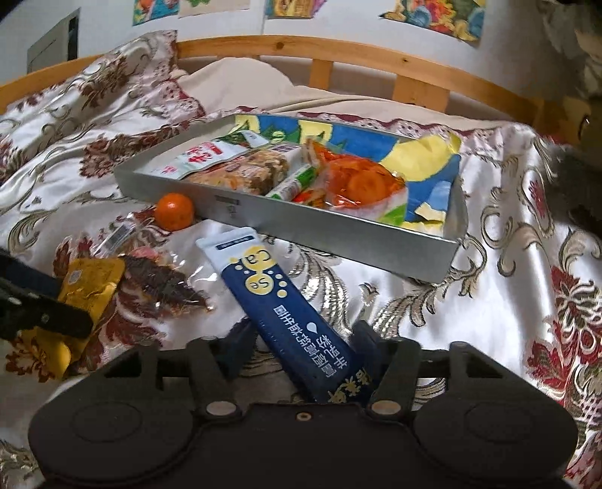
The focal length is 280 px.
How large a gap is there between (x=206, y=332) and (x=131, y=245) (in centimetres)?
11.0

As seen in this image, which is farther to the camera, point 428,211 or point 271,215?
point 428,211

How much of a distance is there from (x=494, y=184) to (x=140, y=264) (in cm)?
39.0

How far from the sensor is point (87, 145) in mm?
286

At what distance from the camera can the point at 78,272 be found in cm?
17.0

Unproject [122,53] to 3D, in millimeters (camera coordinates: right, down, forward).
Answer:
(-388, -440, 378)

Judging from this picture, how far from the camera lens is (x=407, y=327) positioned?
0.528 ft

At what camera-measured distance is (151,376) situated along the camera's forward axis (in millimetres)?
63

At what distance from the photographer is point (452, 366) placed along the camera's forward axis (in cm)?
7.2

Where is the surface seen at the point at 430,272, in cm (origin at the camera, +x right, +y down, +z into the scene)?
(8.3, 0.8, 17.2)

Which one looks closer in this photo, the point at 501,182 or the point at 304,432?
the point at 304,432

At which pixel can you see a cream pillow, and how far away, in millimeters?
[241,79], 504 millimeters

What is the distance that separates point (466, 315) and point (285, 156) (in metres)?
0.215

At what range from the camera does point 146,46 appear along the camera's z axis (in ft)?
1.410

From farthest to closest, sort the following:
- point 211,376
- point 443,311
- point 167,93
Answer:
point 167,93
point 443,311
point 211,376

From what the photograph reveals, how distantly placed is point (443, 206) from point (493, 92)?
44.6cm

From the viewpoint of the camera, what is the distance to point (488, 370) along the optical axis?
68mm

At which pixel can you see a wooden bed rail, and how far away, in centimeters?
[339,53], 48.3 centimeters

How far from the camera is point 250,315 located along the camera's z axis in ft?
0.513
